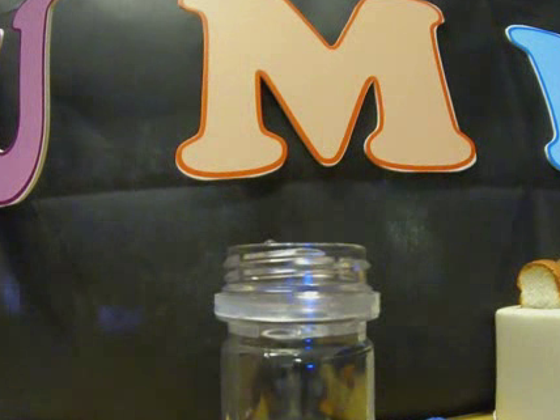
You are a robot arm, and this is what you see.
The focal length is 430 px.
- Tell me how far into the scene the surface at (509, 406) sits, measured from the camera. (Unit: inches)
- Along the camera's viewing axis, the surface at (509, 406) is 13.9 in out.
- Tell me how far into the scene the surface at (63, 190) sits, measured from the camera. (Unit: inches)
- Along the camera's viewing axis, the surface at (63, 190) is 17.3 in out.
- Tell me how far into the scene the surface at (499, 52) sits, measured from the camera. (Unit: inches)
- Along the camera's viewing axis, the surface at (499, 52) is 20.1 in out.
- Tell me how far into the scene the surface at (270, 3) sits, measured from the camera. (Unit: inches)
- Along the camera's viewing axis, the surface at (270, 3) is 18.7 in out.
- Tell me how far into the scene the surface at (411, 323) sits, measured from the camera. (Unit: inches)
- Along the camera's viewing axis, the surface at (411, 323) is 16.9 in out.
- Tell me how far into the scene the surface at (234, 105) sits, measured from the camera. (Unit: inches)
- Along the camera's viewing axis, the surface at (234, 105) is 17.7 in out.
